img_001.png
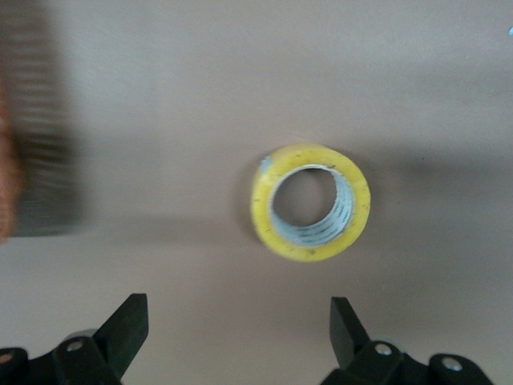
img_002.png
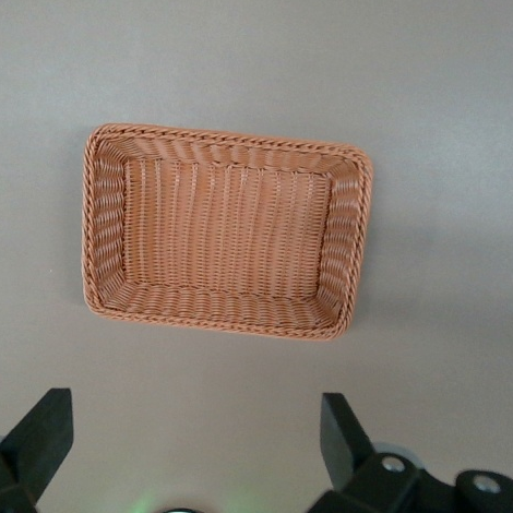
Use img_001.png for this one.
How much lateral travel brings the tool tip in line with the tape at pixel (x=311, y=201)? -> 0.066 m right or so.
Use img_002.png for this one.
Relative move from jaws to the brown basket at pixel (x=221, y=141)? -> You'd move 0.006 m right, 0.167 m up and 0.349 m forward.
